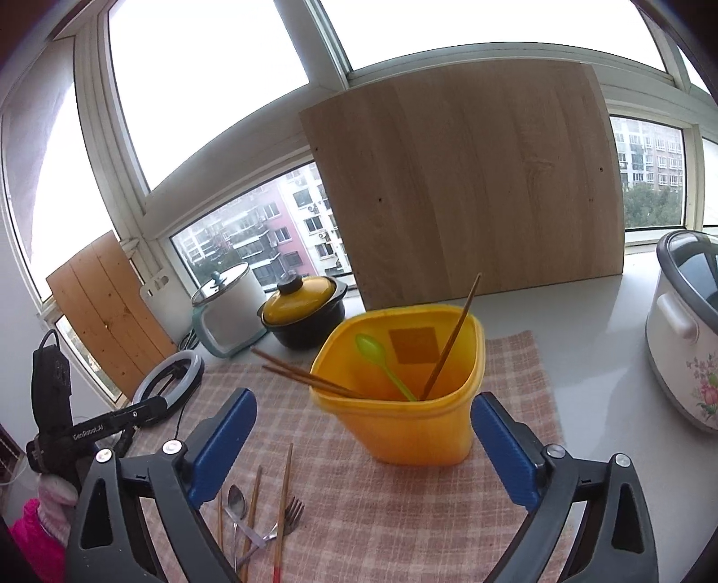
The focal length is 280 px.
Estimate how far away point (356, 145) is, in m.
0.399
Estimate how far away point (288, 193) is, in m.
0.587
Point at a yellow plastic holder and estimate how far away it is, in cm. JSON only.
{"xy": [430, 432], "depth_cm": 19.6}
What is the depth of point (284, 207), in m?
0.612
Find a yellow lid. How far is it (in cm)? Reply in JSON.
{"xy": [297, 298], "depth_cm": 48.9}
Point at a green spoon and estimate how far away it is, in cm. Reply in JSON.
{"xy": [370, 347], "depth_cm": 28.8}
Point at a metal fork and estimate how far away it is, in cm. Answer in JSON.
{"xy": [292, 513], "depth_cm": 25.1}
